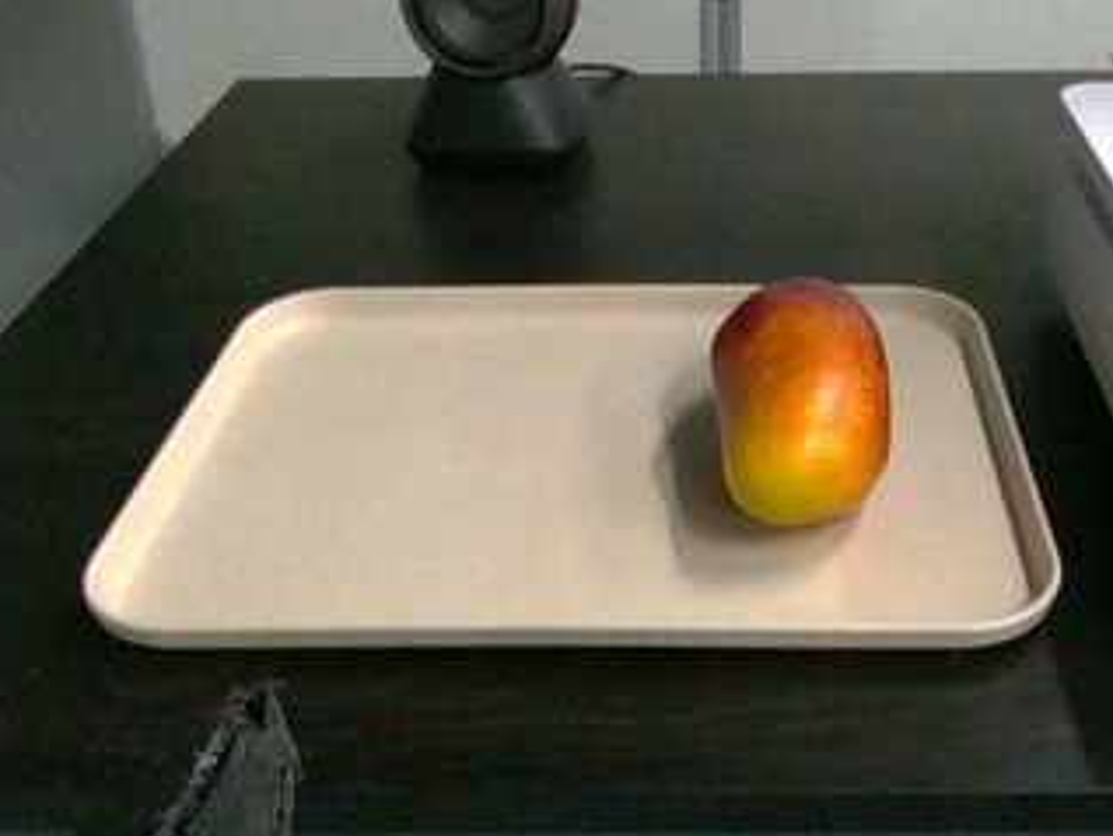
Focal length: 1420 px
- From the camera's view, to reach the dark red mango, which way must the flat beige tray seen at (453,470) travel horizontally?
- Right
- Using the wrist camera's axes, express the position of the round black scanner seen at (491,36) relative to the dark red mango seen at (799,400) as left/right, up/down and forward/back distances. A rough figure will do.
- Left 142 mm / up 185 mm / forward 277 mm
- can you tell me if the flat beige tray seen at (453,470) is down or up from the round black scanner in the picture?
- Down
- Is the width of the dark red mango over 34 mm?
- Yes
